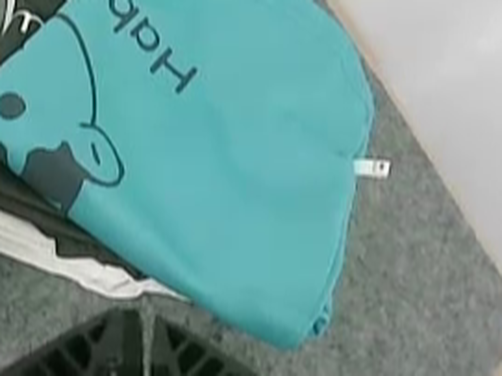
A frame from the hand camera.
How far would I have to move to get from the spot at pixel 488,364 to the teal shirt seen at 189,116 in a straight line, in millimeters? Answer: 236 mm
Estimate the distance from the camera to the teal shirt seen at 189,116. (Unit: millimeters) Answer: 321 mm
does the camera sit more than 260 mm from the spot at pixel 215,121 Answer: yes
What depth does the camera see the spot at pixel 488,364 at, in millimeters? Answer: 457 mm
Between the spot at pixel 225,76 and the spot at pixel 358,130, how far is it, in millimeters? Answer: 62 mm
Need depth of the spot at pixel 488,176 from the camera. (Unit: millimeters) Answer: 531 mm
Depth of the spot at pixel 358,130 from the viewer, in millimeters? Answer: 355 mm
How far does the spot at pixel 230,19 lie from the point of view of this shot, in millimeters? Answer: 350 mm
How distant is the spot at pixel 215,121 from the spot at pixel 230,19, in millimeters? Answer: 51 mm
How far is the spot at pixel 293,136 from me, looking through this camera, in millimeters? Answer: 340 mm
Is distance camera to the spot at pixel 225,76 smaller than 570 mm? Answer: yes
